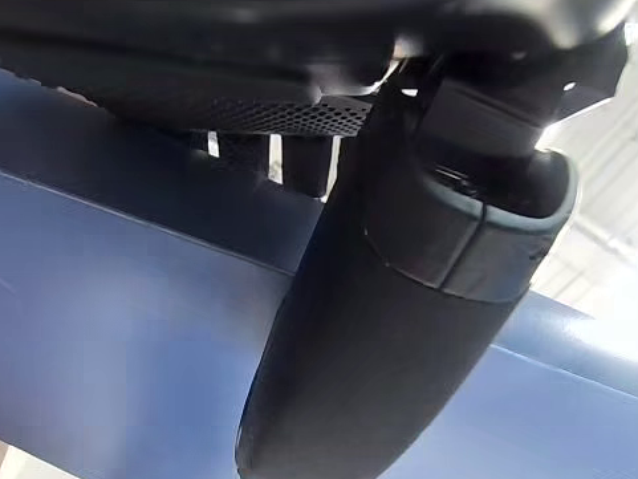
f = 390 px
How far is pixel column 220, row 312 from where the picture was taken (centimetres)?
It's about 10.1 cm away.
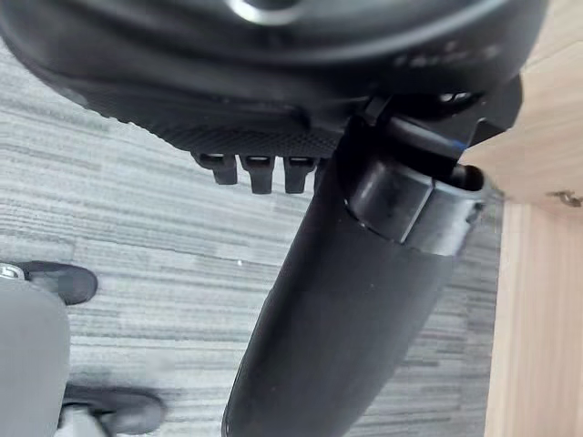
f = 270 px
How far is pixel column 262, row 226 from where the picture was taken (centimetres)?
It's about 57.7 cm away.
